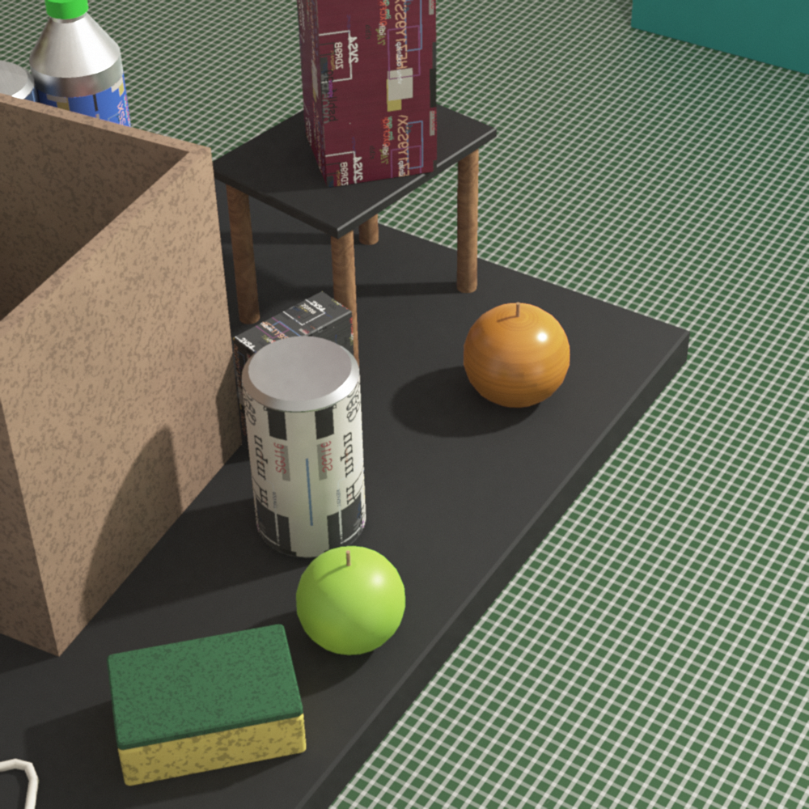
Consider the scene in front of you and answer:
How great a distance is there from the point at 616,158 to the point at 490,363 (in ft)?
6.315

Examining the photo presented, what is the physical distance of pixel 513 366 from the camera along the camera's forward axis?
1.046 metres

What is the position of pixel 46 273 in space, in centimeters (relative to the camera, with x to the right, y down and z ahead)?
(-22.5, -8.2, 104.0)

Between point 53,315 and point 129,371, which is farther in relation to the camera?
point 129,371

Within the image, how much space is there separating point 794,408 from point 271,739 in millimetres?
1653

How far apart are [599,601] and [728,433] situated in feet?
1.259

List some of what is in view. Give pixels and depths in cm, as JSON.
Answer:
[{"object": "sponge", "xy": [205, 704], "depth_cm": 85.6}]

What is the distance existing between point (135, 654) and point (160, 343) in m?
0.176

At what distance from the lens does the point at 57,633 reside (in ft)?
3.023

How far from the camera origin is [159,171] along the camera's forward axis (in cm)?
94.0

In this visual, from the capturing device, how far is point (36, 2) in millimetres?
3398

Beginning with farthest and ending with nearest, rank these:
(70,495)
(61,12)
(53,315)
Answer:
(61,12), (70,495), (53,315)

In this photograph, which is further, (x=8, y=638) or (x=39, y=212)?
(x=39, y=212)

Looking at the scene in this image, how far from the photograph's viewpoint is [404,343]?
1.142 metres

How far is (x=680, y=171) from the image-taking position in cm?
286.9

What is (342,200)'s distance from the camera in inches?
41.20

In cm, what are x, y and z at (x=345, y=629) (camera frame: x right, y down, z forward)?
(-3.2, 12.2, 89.4)

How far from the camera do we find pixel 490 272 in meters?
1.205
